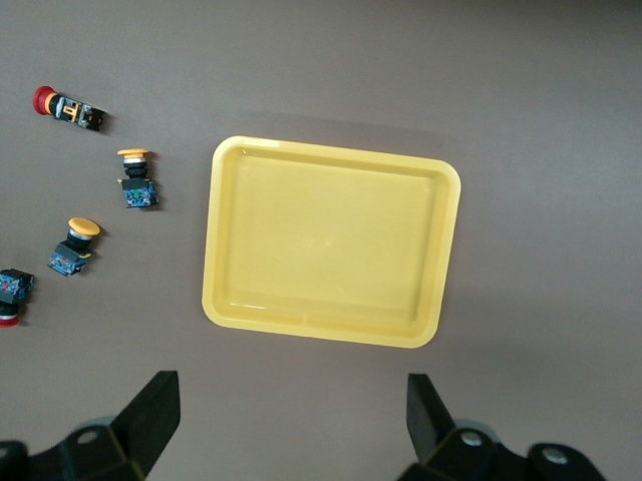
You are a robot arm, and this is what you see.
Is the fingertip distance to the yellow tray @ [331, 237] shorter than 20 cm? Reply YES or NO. NO
